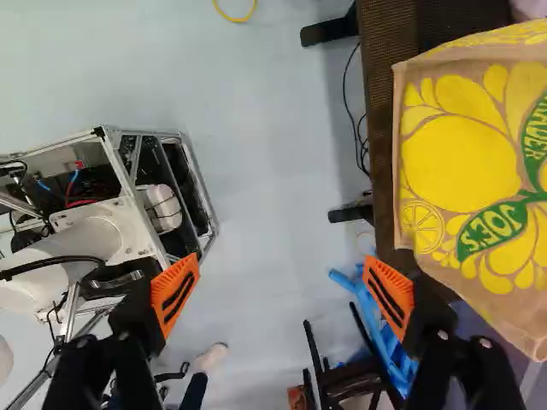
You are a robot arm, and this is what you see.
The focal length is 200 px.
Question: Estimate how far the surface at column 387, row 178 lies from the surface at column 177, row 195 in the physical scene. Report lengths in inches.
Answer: Roughly 27.5 inches.

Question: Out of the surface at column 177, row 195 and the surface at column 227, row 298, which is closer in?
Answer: The surface at column 177, row 195.

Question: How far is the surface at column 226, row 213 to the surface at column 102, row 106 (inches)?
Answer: Roughly 31.0 inches.

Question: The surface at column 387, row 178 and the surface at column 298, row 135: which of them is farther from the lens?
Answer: The surface at column 298, row 135.

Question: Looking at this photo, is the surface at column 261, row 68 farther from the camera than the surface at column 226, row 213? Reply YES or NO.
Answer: NO.

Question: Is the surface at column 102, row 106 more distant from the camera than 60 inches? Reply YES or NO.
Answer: NO.

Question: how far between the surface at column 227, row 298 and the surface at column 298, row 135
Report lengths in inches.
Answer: Roughly 45.2 inches.

